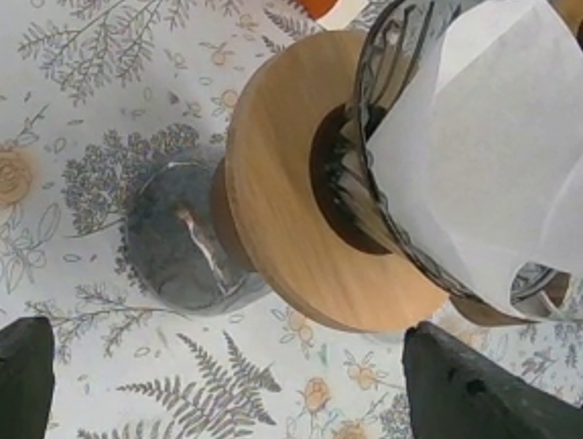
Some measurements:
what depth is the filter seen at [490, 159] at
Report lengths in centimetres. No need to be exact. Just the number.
24
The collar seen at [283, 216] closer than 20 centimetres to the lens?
no
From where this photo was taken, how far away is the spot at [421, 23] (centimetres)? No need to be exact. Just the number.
25
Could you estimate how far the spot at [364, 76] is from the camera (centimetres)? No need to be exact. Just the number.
24
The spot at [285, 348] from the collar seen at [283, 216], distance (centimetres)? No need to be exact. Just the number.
18
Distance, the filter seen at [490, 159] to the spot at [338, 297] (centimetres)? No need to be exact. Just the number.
8
